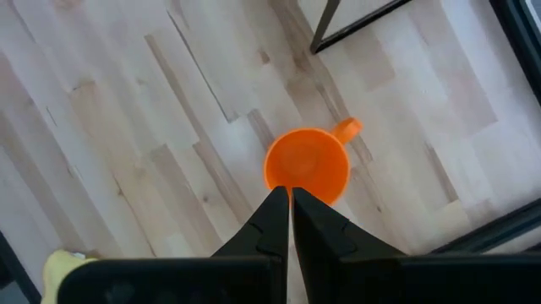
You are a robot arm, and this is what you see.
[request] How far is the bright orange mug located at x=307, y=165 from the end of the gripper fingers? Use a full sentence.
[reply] Measured from the fingertips, the bright orange mug located at x=307, y=165 is 253 millimeters away.
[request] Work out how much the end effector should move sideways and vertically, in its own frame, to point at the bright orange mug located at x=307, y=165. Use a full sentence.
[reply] To center the bright orange mug located at x=307, y=165 on the tool axis, the gripper moves 38 millimeters right and 88 millimeters down.
